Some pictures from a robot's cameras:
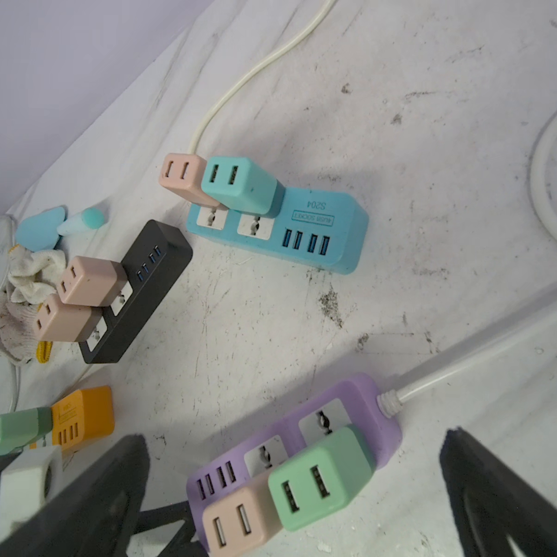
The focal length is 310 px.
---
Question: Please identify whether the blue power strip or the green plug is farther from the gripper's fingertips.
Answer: The blue power strip

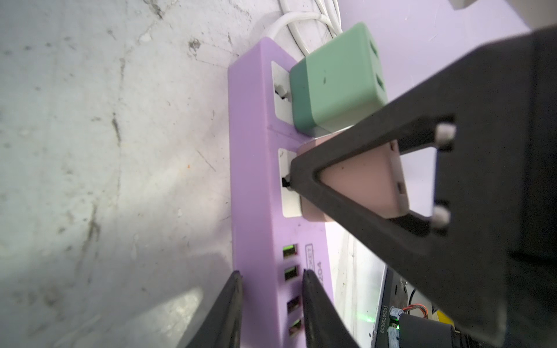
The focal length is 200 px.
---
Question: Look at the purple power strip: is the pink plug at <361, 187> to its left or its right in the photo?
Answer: Right

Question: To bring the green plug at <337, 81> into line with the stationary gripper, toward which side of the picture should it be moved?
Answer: Left

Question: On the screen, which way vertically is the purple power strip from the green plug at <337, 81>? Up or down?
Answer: Down

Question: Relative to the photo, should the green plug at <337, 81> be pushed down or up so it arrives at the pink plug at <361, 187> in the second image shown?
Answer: Down

